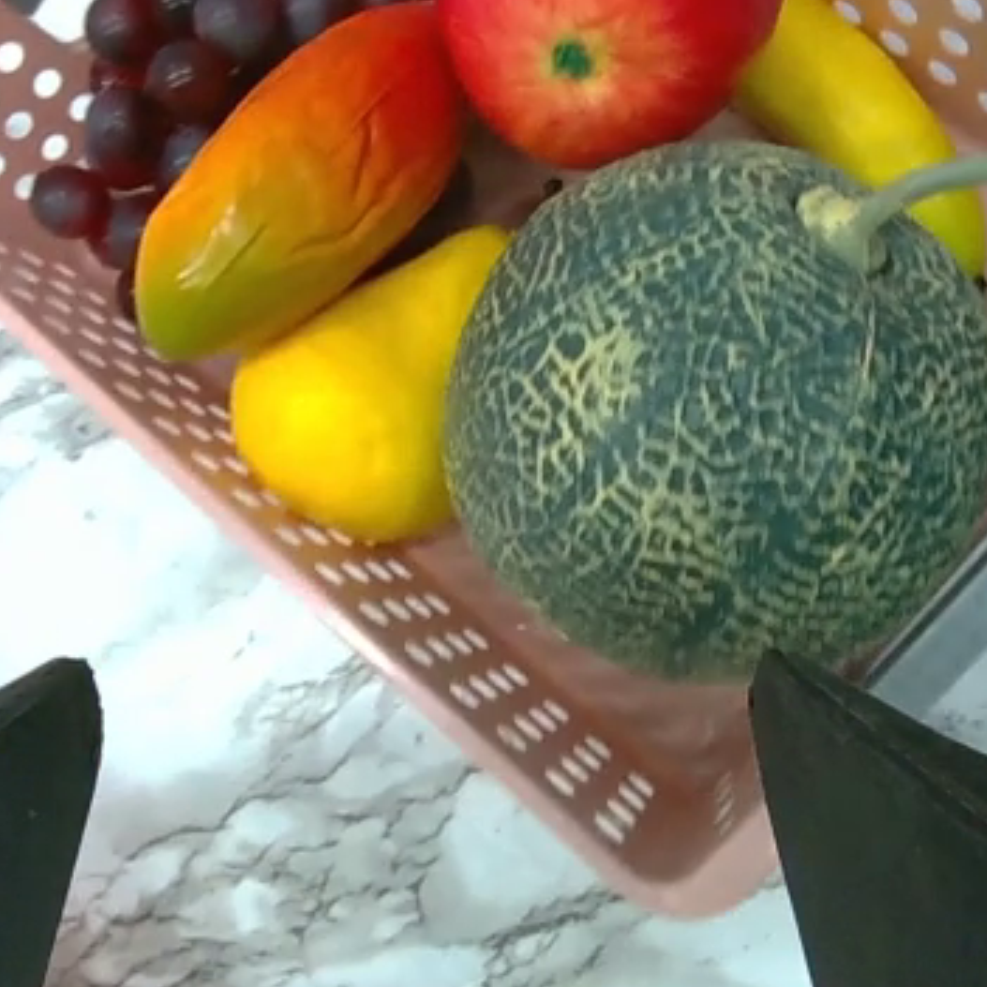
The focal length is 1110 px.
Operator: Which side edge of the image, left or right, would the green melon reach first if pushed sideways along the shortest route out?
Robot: right
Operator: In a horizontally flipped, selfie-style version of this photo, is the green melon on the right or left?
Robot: left
